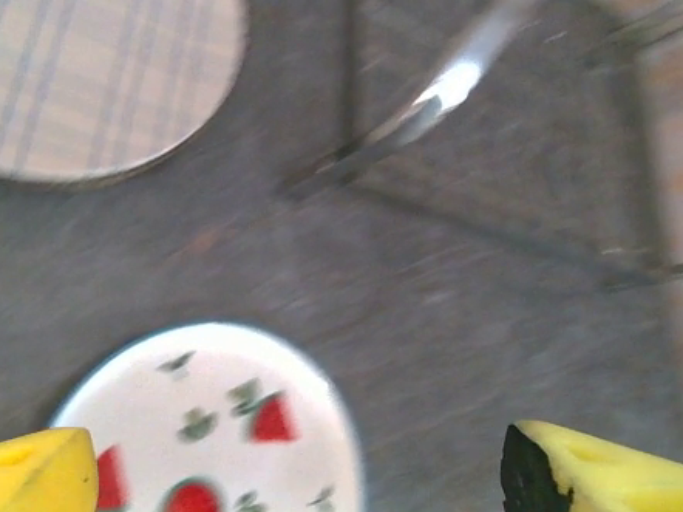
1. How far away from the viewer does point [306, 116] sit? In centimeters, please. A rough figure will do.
approximately 45 cm
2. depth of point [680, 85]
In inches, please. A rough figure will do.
approximately 30 in
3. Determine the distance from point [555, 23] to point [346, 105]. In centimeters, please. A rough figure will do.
approximately 31 cm
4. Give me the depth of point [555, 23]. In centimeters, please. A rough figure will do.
approximately 61 cm
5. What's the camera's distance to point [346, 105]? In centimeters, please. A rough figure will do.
approximately 43 cm
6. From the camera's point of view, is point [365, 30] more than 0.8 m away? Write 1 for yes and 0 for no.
0
